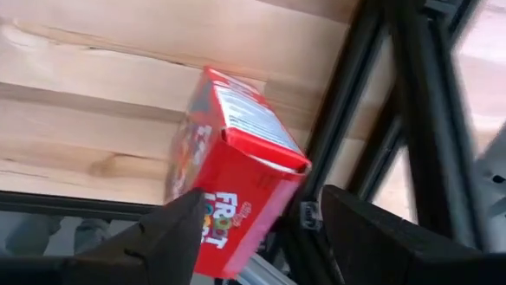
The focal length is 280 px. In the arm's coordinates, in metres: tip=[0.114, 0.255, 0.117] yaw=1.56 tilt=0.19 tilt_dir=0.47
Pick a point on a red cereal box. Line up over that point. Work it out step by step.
Red cereal box: at (237, 174)
Where the gripper would land: (257, 186)
Error right in the image ≈ -0.008 m
Error up in the image ≈ 0.006 m
Image right, in the arm's axes = (cos(yaw), sin(yaw)) = (cos(1.56), sin(1.56)) = (0.011, 1.000)
Image up, in the arm's axes = (-sin(yaw), cos(yaw)) = (-1.000, 0.011)
Move = error right * image right + error up * image up = -0.008 * (0.011, 1.000) + 0.006 * (-1.000, 0.011) = (-0.006, -0.008) m
Target = tip + move = (0.114, 0.255) + (-0.006, -0.008) = (0.108, 0.247) m
Length of the move = sqrt((-0.006)^2 + (-0.008)^2) = 0.010 m
Lined up before the move (within 0.02 m)? 0.010 < 0.02, so yes
